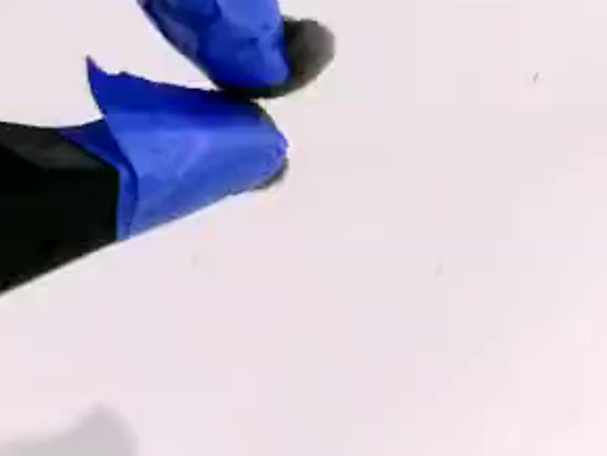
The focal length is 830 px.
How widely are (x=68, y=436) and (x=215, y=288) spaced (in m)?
0.031

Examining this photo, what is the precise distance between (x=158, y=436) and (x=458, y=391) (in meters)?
0.045

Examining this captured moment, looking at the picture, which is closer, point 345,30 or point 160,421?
point 160,421

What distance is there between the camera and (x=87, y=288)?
0.135m

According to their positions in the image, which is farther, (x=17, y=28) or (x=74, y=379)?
(x=17, y=28)

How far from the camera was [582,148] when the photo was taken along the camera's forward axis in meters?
0.151

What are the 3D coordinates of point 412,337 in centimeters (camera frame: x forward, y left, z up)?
(13.1, -1.7, -1.7)

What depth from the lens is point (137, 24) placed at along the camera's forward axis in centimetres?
16.6

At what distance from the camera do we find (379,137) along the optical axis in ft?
0.495

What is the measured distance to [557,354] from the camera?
0.427 ft

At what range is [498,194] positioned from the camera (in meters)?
0.145

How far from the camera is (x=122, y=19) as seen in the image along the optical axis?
166mm

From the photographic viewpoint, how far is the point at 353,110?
154mm

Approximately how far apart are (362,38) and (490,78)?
27 millimetres

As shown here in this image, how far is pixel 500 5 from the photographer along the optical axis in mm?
169

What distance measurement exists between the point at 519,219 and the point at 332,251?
0.033m

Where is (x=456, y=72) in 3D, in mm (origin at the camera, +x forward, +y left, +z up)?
(160, -30, 30)

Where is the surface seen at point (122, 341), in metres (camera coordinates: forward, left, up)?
(0.130, 0.028, -0.017)

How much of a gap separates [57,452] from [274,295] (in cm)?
4.0

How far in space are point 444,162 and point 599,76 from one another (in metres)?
0.039
